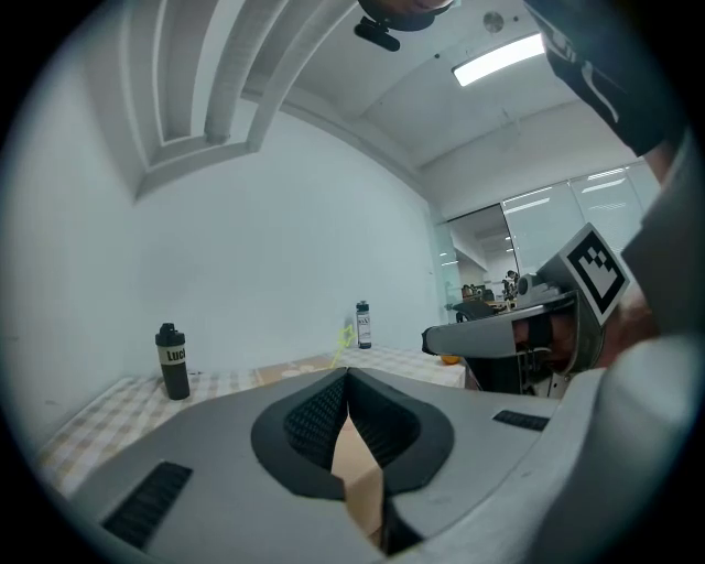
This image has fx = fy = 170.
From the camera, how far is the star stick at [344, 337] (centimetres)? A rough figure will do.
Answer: roughly 92 centimetres
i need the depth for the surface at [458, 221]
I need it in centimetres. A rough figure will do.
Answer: roughly 245 centimetres
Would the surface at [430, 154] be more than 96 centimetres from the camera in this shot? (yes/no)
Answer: yes
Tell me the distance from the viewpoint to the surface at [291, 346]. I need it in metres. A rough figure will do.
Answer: roughly 0.72 metres
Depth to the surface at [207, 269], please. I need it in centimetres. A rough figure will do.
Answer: roughly 55 centimetres
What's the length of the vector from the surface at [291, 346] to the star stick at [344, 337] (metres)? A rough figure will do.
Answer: roughly 0.31 metres
